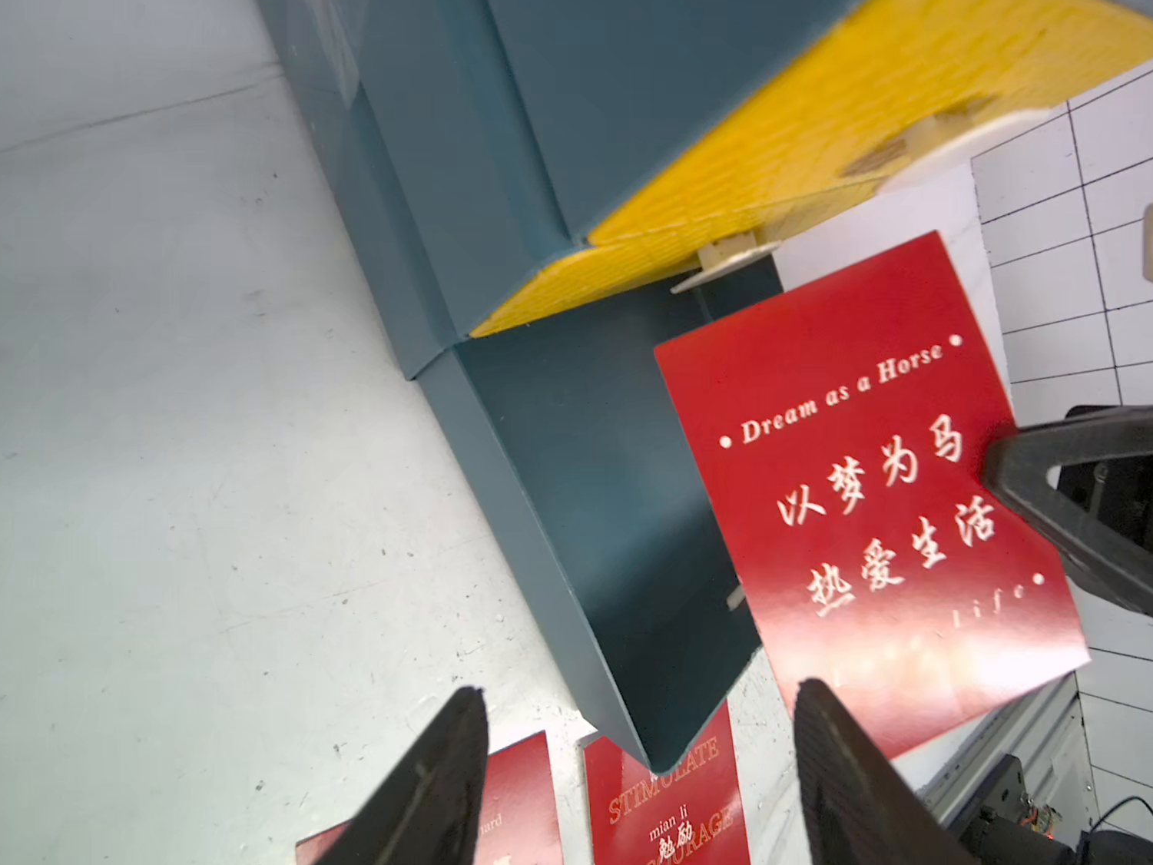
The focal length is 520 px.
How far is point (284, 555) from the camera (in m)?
0.192
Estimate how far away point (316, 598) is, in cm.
19.6
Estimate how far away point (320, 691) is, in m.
0.194
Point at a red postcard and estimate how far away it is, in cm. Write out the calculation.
Pixel: (843, 405)
Edges: (798, 289), (960, 722)
Apparent span = √((960 − 798)² + (722 − 289)²) = 462 px
Actual span ≈ 13.2 cm
Depth = focal length × actual span / apparent span = 520 × 13.2 / 462 = 14.9 cm
